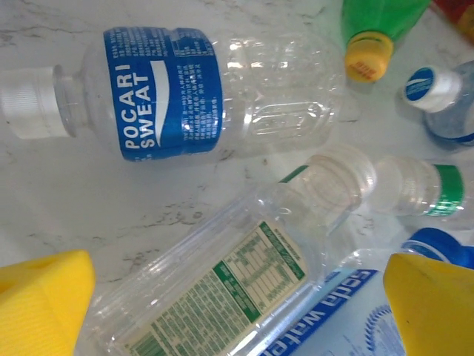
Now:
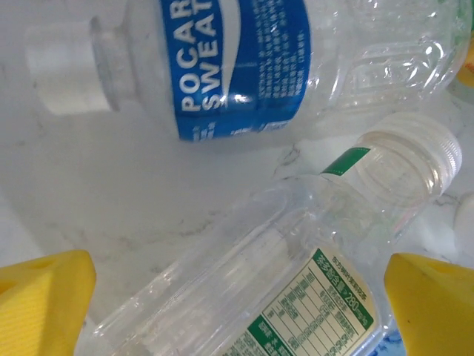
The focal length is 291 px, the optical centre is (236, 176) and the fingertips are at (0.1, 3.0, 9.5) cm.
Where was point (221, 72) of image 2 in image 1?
[154, 124]
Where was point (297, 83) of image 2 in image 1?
[212, 131]
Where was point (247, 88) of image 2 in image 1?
[175, 134]
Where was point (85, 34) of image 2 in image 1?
[49, 78]
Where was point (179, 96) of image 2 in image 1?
[123, 139]
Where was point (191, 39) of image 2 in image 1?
[132, 103]
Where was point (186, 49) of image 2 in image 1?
[128, 109]
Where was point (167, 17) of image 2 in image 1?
[114, 85]
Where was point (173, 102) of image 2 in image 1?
[119, 141]
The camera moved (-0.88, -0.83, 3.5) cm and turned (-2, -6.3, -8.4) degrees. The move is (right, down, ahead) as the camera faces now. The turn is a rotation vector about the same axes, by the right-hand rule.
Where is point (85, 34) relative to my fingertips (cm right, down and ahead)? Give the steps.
Same point in image 1: (49, 78)
Lens distortion: small
Without the rotation = (49, 78) rotated by (2, 6.3, 8.4) degrees = (105, 50)
Parallax in x = 105 − 85 = 20 px
Pixels from centre = 105 − 236 = -131 px
Depth = (focal length × move right − pixels from centre × move ahead) ÷ parallax = (291 × (-0.88) − (-131) × 3.5) ÷ 20 = (-256.08 − (-458.5)) ÷ 20 = 202.42 ÷ 20 = 10.1 cm
Right of the camera = (x − centre x) × depth ÷ focal length = (85 − 236) × 10.1 ÷ 291 = -5.2 cm
Down from the camera = (y − centre y) × depth ÷ focal length = (34 − 176) × 10.1 ÷ 291 = -4.9 cm
Offset = (right, down, depth) − fingertips = (-5.2, -4.9, 10.1) − (0.1, 3.0, 9.5) = (-5.3, -7.9, 0.6) cm
Between the fingers? no
